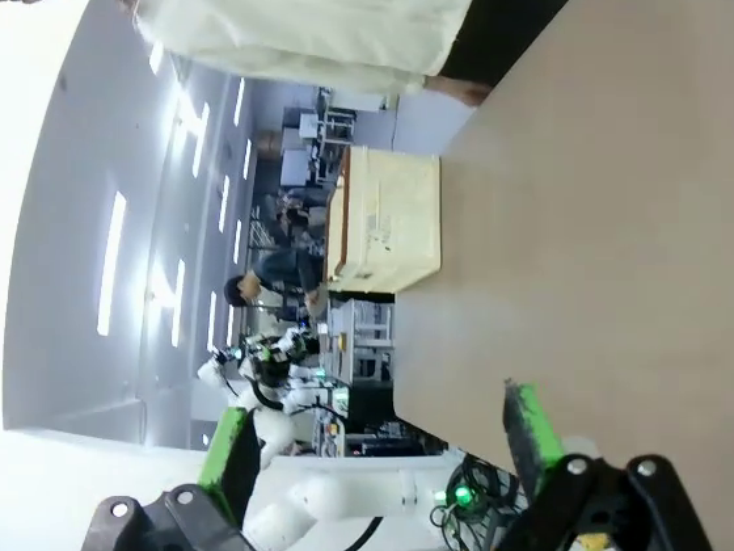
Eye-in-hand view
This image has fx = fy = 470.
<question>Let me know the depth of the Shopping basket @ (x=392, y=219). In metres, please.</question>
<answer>0.950 metres.</answer>
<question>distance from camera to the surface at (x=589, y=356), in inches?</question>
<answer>18.3 inches.</answer>
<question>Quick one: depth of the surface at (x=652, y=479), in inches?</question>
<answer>3.3 inches.</answer>
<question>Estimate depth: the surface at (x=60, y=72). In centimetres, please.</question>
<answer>197.6 centimetres.</answer>
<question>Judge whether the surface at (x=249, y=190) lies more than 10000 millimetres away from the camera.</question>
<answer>No.</answer>
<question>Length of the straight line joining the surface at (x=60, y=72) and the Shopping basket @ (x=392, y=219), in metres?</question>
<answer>2.210 metres.</answer>
